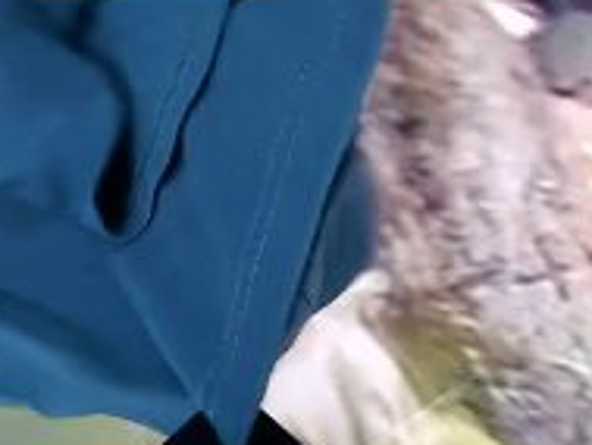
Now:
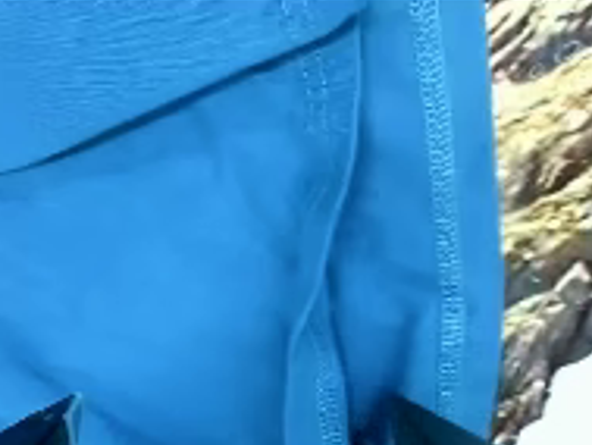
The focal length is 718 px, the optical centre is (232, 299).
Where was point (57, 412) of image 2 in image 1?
on the gripper
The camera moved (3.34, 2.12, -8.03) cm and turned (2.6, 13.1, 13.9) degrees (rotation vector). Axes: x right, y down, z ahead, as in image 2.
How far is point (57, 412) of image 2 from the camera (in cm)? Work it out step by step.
In image 1: it moves with the camera, so can't triangulate
Estimated depth: about 18.2 cm
